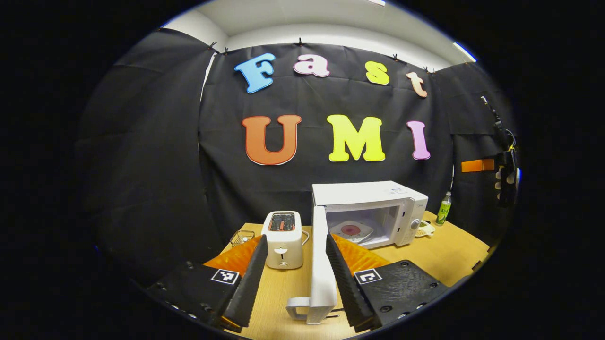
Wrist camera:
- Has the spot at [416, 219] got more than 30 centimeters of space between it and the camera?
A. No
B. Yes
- B
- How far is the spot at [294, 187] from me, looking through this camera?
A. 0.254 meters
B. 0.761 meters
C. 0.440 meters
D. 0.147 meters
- B
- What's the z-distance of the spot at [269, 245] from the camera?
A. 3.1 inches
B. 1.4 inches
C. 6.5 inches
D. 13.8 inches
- D
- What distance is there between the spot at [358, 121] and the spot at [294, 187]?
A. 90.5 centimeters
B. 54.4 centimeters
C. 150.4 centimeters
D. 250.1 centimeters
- B
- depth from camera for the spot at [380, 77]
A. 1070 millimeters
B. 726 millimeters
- B
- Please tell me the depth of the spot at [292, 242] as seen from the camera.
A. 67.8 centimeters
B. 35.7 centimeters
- B
